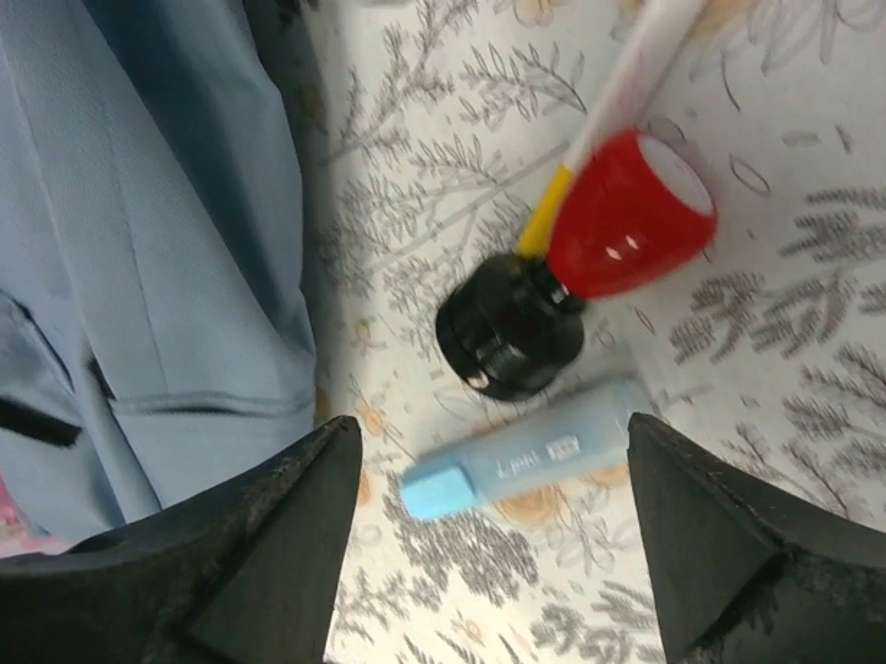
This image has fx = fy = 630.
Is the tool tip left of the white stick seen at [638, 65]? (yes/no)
Yes.
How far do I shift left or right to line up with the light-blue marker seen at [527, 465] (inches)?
Right: 0.4 inches.
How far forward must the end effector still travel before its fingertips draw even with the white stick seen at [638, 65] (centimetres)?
7.7 centimetres.
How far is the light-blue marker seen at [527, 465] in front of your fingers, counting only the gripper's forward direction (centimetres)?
2.2 centimetres.
